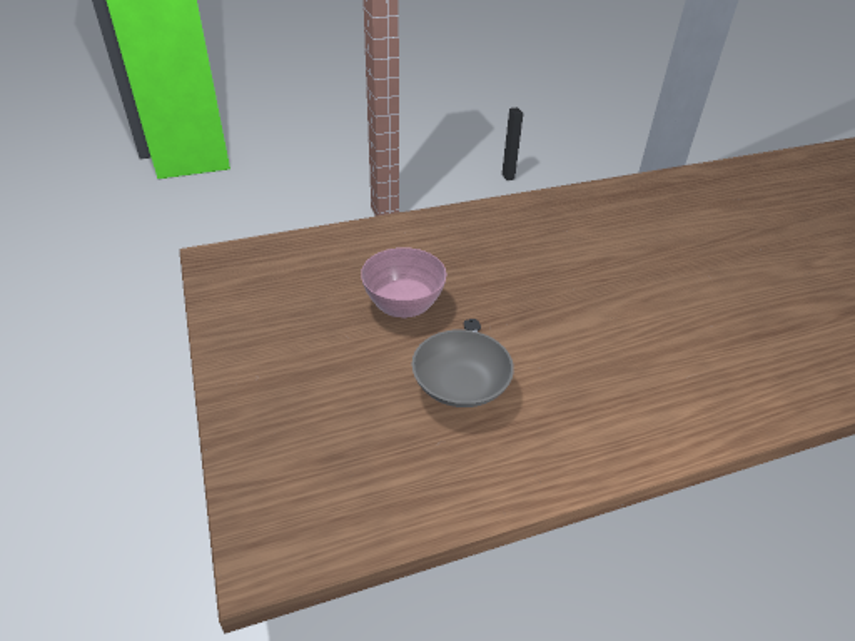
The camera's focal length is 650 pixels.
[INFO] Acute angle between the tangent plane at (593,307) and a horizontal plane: 0 deg
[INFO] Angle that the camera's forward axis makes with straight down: 48 deg
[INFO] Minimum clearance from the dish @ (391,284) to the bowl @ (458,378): 5.4 centimeters
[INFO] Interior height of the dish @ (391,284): 4.0 centimeters
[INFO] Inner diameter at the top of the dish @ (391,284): 10.6 centimeters
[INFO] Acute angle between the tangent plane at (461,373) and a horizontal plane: 0 deg
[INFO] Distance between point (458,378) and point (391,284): 18.9 centimeters
